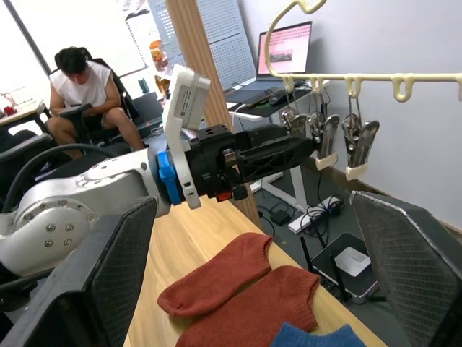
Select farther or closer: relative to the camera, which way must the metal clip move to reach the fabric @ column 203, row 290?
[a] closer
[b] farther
[b]
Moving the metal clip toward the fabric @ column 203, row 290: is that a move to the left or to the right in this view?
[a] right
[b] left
[b]
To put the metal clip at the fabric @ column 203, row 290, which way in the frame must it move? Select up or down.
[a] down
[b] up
[a]
